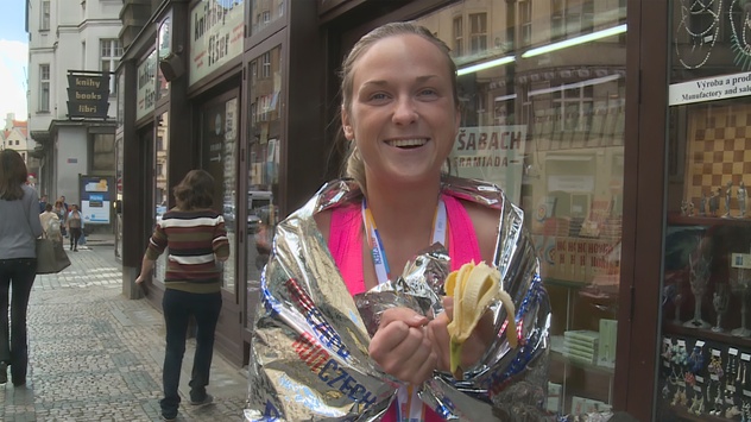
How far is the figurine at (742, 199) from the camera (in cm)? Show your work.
Edges: (742, 180), (742, 217)
True size ≈ 13.9 cm
Size in the image = 217 - 180 = 37 px
Focal length ≈ 720 px
Depth = focal length × true size / size in the image = 720 × 13.9 / 37 = 270.5 cm
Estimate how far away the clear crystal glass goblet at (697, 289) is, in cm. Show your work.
Edges: (699, 249), (696, 328)
True size ≈ 31.0 cm
Size in the image = √((699 - 696)² + (328 - 249)²) = 79 px
Depth = focal length × true size / size in the image = 720 × 31.0 / 79 = 282.5 cm
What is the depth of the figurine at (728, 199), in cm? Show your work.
Edges: (729, 181), (726, 217)
True size ≈ 13.9 cm
Size in the image = √((729 - 726)² + (217 - 181)²) = 36 px
Depth = focal length × true size / size in the image = 720 × 13.9 / 36 = 278.0 cm
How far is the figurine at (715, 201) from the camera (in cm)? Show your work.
Edges: (717, 187), (712, 215)
True size ≈ 11.2 cm
Size in the image = √((717 - 712)² + (215 - 187)²) = 28 px
Depth = focal length × true size / size in the image = 720 × 11.2 / 28 = 288.0 cm
